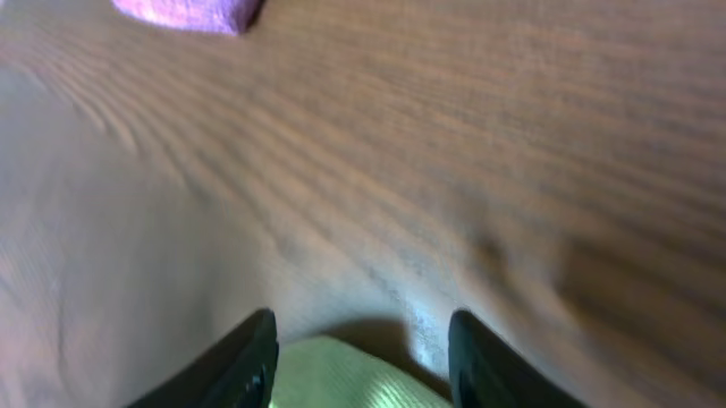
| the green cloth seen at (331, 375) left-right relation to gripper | left |
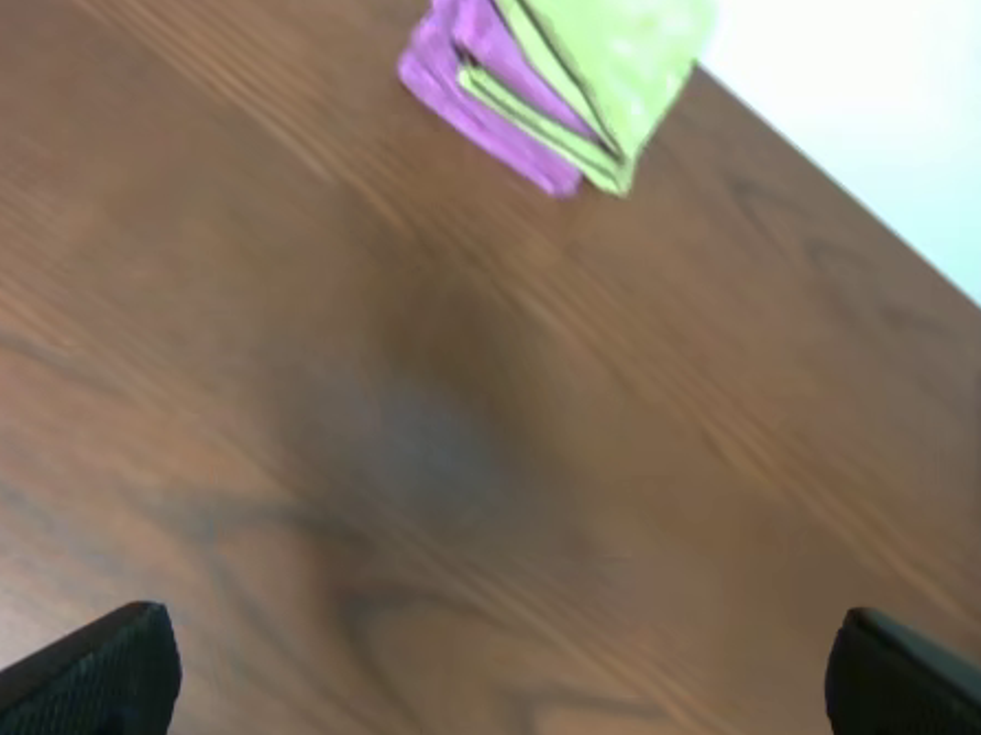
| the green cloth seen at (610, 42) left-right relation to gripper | right |
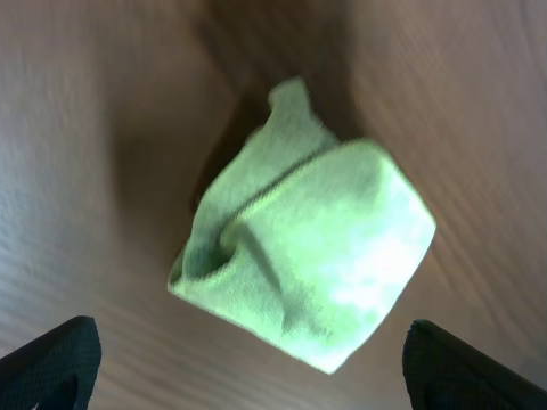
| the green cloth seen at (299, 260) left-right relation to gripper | right |
